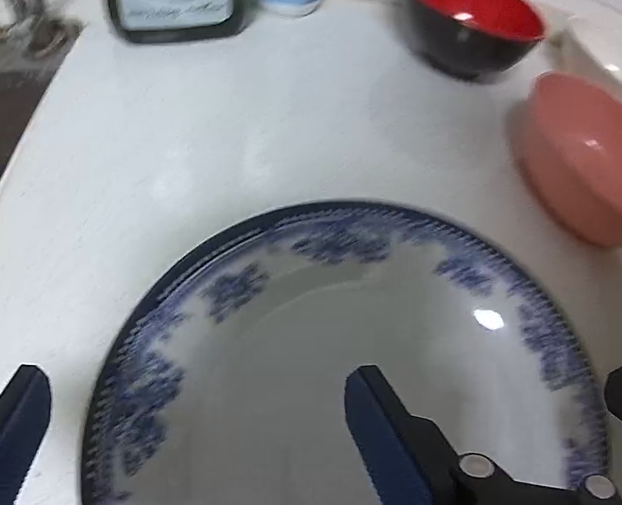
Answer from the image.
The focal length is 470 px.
Which lies at a shorter distance from the camera: the spot at (x=159, y=371) or the spot at (x=262, y=150)?
the spot at (x=159, y=371)

I need the actual distance from the spot at (x=211, y=86) to the spot at (x=318, y=441), not the on-screen one.
22.9 cm

How far is the spot at (x=484, y=34) from where the picture was taken?
27.4 cm

Find the distance between the spot at (x=211, y=86) and the camera.
29.3 cm

